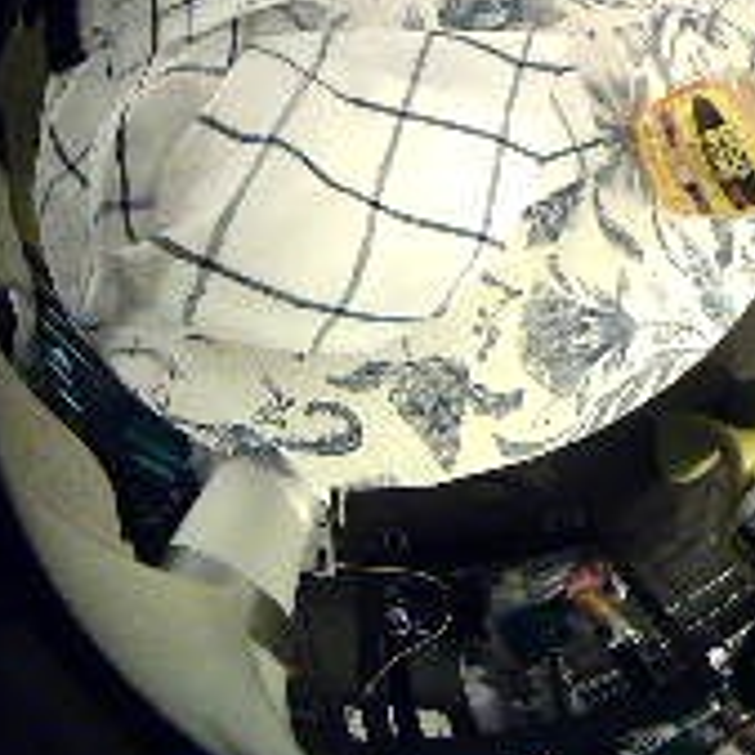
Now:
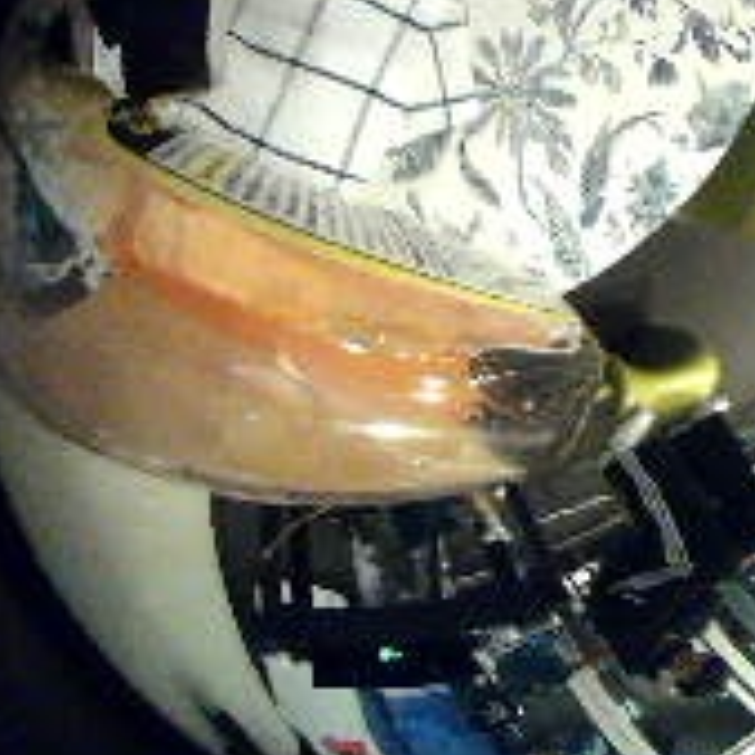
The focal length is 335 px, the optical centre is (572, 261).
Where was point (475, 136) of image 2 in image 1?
[607, 185]
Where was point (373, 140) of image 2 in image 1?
[510, 192]
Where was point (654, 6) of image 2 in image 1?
[722, 37]
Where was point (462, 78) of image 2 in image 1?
[585, 123]
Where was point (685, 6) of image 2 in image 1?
[744, 32]
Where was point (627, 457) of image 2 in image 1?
[754, 525]
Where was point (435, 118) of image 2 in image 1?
[568, 168]
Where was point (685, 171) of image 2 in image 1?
out of view
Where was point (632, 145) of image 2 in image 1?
hidden
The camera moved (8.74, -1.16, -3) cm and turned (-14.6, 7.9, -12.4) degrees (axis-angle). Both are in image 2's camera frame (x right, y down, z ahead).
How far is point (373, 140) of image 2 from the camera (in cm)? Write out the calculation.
Same point in image 1: (510, 192)
Lens distortion: too large to triangulate
Depth by eye: about 19.7 cm
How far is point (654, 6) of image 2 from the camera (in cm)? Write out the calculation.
Same point in image 1: (722, 37)
Lens distortion: too large to triangulate
Depth by eye: about 26.9 cm
